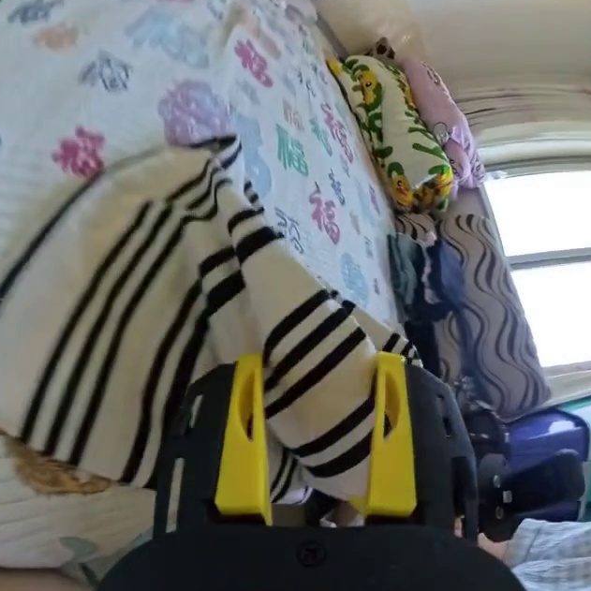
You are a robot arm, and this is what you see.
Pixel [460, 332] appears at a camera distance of 101.8 centimeters.
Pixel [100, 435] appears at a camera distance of 12.0 centimeters.
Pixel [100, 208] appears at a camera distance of 16.3 centimeters.
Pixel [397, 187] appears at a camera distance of 112.8 centimeters.
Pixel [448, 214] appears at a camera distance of 126.6 centimeters.
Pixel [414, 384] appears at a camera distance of 8.7 centimeters.
